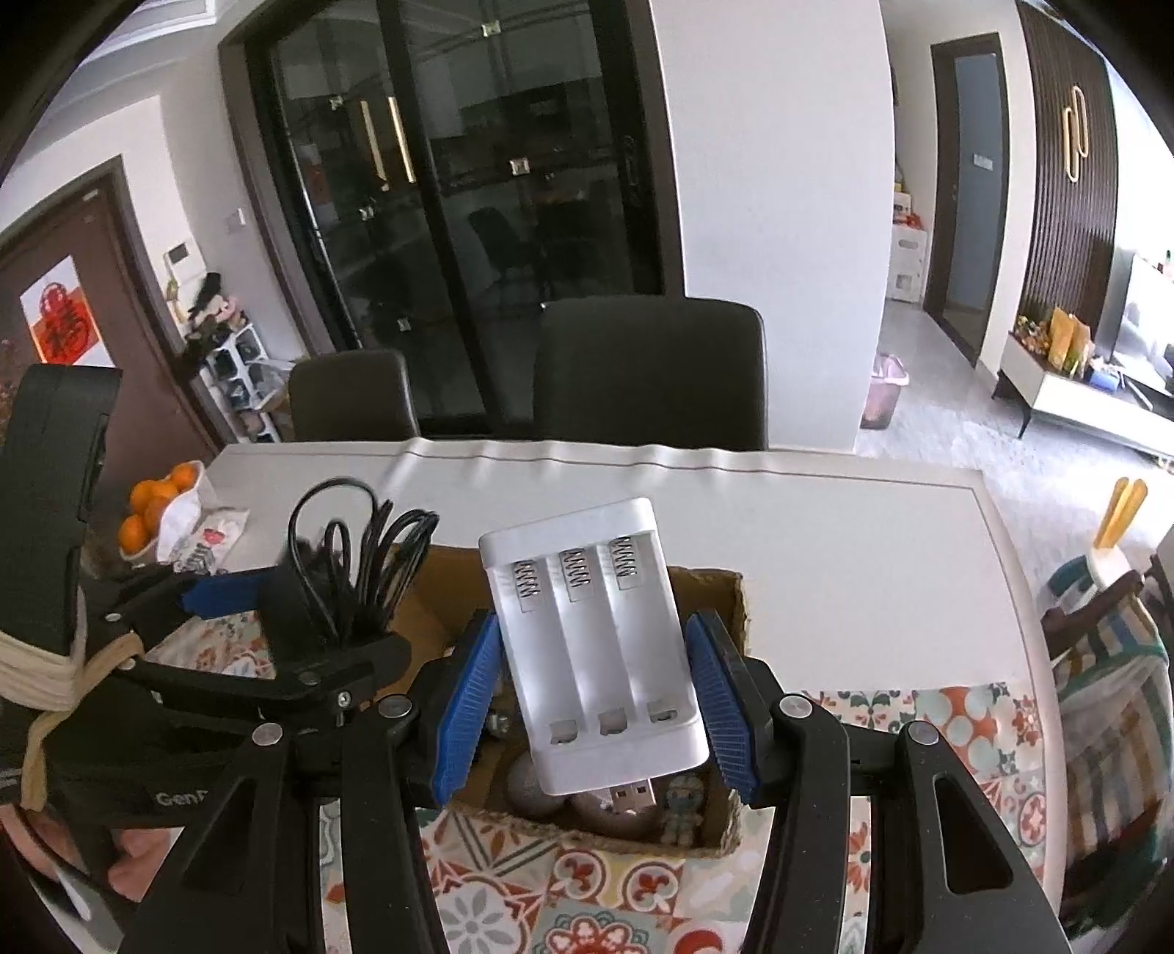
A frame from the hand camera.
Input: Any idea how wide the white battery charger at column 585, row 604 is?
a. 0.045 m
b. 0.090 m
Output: a. 0.045 m
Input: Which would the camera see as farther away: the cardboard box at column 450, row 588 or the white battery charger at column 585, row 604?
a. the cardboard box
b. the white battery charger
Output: a. the cardboard box
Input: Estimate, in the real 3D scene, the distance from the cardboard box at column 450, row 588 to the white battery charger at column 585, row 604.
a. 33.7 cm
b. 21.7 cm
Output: b. 21.7 cm
